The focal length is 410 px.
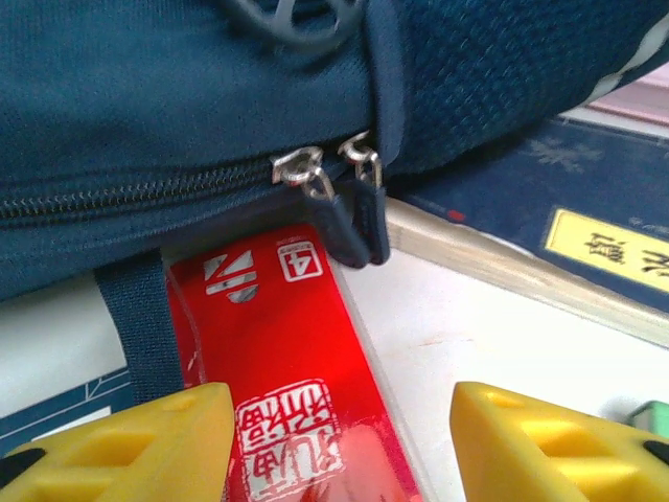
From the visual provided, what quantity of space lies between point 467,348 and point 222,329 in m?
0.104

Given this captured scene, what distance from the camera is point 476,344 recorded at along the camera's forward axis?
171 millimetres

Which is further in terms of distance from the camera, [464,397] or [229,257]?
[229,257]

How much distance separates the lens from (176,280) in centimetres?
19.7

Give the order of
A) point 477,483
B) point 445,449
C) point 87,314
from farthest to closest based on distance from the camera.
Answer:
point 87,314, point 445,449, point 477,483

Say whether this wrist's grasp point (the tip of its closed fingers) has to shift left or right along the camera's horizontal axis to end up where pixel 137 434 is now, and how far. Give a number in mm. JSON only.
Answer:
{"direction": "left", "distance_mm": 36}

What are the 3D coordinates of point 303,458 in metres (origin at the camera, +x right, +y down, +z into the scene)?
(-0.011, 0.072, 0.142)

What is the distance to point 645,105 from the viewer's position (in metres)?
0.256

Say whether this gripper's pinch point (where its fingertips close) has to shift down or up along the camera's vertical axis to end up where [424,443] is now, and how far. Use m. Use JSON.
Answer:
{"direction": "down", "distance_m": 0.036}

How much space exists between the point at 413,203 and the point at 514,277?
58 mm

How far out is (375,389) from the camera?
0.518 feet

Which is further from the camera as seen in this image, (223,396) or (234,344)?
(234,344)

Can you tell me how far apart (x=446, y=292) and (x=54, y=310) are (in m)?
0.187

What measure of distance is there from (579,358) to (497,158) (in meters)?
0.113

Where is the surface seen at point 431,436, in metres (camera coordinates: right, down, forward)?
(0.035, 0.068, 0.150)

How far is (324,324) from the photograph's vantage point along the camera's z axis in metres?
0.175

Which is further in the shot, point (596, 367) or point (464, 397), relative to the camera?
point (596, 367)

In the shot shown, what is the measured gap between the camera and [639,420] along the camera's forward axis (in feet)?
0.461

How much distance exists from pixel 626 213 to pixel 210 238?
20.4 centimetres

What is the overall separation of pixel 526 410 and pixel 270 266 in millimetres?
140

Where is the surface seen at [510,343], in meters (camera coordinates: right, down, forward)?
(0.073, 0.039, 0.169)

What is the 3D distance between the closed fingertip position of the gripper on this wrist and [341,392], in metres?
0.066

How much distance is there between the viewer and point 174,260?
0.207 m

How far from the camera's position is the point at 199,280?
19.5 centimetres

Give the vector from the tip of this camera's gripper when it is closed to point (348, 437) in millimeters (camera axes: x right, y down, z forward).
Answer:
(3, 32, 52)

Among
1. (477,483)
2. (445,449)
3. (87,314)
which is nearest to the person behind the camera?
(477,483)

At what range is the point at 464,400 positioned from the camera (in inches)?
3.31
